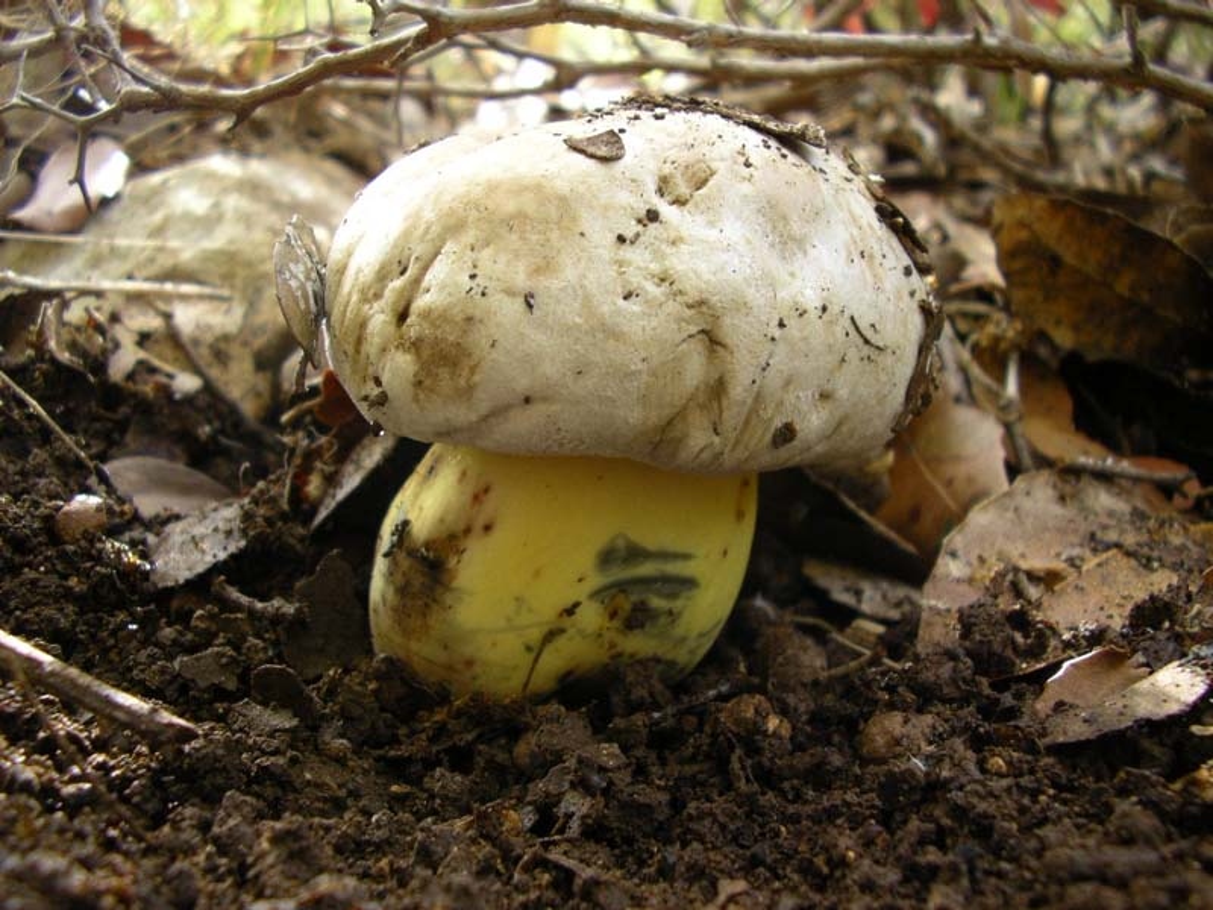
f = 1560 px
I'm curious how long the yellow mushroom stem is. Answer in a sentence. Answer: At its longest, the yellow mushroom stem measures roughly 0.061 metres.
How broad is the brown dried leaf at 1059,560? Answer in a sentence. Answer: The brown dried leaf at 1059,560 is roughly 0.033 metres across.
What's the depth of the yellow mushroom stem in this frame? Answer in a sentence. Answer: Looking through the camera, the yellow mushroom stem is about 0.250 metres away.
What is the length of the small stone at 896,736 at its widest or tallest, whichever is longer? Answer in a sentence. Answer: The physical length of the small stone at 896,736 comes to roughly 0.012 metres.
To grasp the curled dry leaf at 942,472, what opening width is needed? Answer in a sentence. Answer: For the curled dry leaf at 942,472, the width is 0.021 metres.
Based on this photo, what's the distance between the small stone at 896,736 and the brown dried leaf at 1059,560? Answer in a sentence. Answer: As the crow flies, the small stone at 896,736 to the brown dried leaf at 1059,560 is 0.062 metres.
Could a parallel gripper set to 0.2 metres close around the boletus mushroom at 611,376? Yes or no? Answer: yes
